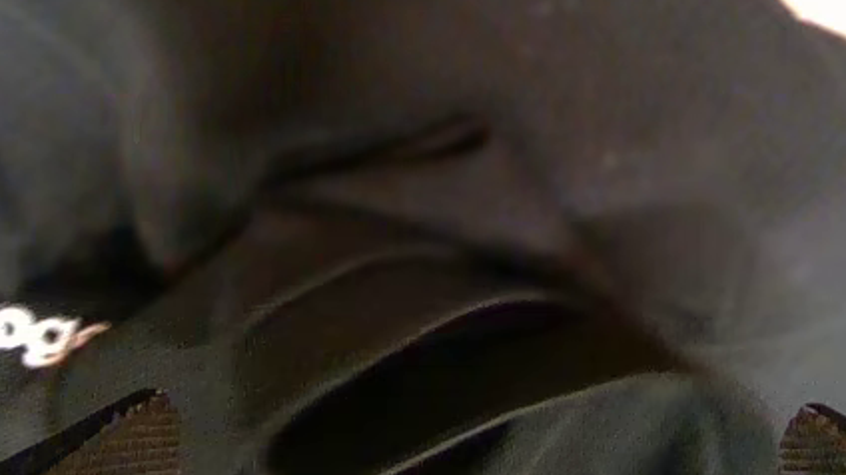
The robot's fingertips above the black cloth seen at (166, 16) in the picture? no
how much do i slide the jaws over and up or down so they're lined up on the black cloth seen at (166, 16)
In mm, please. 61 mm to the left / 49 mm up
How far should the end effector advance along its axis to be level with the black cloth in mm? 57 mm
